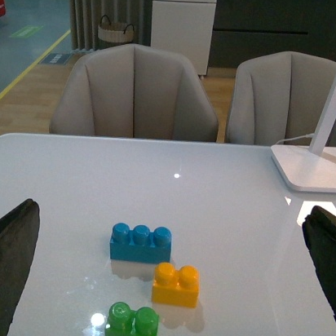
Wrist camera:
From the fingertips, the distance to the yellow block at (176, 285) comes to 37.5 cm.
